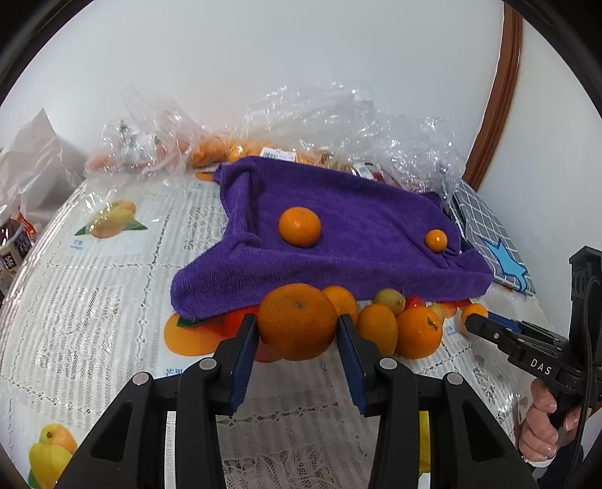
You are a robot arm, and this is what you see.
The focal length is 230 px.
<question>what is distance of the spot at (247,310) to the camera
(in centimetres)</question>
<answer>16.0 centimetres</answer>
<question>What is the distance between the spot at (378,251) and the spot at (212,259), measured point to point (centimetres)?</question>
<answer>18.6 centimetres</answer>
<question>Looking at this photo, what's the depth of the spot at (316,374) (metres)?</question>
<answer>0.138 metres</answer>
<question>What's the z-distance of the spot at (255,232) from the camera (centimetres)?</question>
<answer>22.0 centimetres</answer>
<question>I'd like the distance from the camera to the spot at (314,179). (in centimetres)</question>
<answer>32.6 centimetres</answer>
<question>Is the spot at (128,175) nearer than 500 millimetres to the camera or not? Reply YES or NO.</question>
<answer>YES</answer>
